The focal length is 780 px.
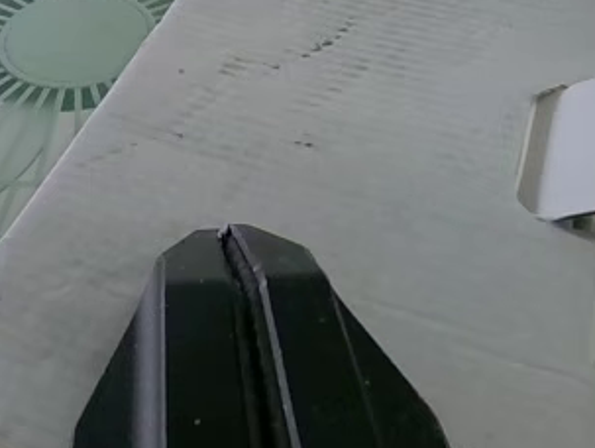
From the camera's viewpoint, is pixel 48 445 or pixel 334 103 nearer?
pixel 48 445

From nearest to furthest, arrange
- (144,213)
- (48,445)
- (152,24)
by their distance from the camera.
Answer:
(48,445) → (144,213) → (152,24)

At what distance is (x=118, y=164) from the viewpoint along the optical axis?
11.4cm

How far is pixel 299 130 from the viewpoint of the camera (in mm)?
122

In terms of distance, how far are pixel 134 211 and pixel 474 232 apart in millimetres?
47

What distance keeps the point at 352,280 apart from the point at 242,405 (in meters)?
0.038

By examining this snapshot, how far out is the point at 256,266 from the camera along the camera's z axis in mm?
92

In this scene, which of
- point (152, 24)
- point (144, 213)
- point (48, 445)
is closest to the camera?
point (48, 445)

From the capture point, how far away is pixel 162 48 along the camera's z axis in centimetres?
13.2

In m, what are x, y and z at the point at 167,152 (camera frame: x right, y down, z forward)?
(-0.020, -0.011, 0.116)

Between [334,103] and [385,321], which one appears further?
[334,103]

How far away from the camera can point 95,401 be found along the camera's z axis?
0.079 metres

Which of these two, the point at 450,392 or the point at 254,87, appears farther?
the point at 254,87

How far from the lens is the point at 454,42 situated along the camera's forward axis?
0.139 meters

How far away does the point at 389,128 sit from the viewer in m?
0.124

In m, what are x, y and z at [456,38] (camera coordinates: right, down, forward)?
(0.028, -0.033, 0.140)

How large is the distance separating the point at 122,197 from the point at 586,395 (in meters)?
0.065

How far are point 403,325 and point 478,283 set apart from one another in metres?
0.013

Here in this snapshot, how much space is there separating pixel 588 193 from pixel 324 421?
63 mm

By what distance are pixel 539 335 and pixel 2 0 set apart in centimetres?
11.1

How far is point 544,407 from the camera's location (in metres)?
0.095

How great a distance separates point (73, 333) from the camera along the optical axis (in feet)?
0.309

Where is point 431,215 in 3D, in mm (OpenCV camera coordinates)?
(18, -1, 113)
